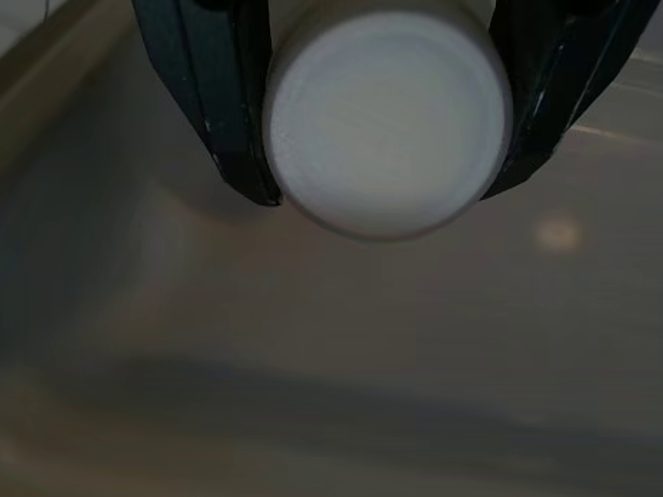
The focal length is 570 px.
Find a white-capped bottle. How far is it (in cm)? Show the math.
Position in the image: (385, 123)
Endpoints: (270, 74), (505, 74)
Span in pixels = 505 - 270 = 235 px
Real span ~ 3.1 cm
Depth = focal length * real span / span in pixels = 570 * 3.1 / 235 = 7.5 cm
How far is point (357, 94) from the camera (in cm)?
7.6
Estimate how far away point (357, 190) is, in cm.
8.3
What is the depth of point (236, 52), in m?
0.072
